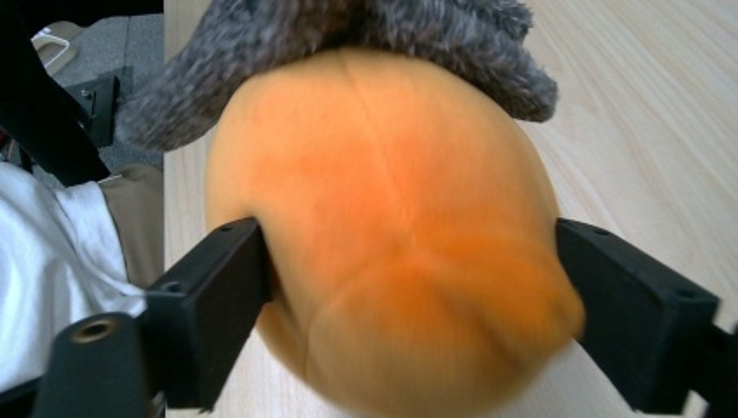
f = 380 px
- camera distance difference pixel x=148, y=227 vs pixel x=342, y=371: 22.3cm
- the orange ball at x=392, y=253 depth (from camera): 7.5cm
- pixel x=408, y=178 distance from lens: 7.8cm
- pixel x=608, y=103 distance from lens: 22.6cm
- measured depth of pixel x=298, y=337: 8.3cm
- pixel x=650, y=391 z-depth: 6.7cm
